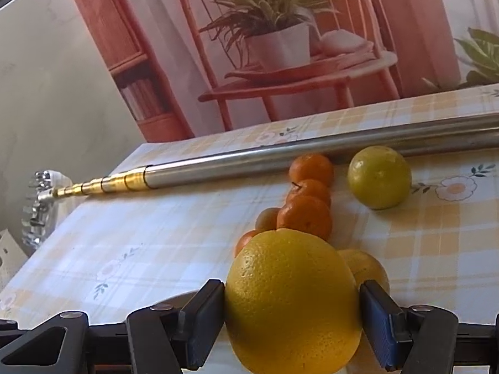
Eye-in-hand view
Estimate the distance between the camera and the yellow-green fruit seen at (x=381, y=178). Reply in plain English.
In this image, the depth of the yellow-green fruit seen at (x=381, y=178) is roughly 289mm.

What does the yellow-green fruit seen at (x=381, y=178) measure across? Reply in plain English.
A grasp on the yellow-green fruit seen at (x=381, y=178) requires a jaw opening of about 46mm.

